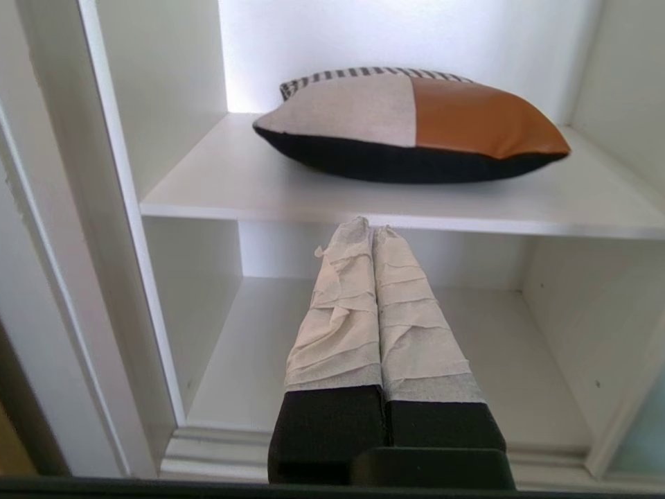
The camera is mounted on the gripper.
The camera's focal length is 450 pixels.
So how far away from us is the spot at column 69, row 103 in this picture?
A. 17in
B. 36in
A
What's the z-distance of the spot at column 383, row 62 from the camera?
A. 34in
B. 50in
A
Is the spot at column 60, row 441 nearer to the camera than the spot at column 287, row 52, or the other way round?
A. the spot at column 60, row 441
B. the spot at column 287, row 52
A
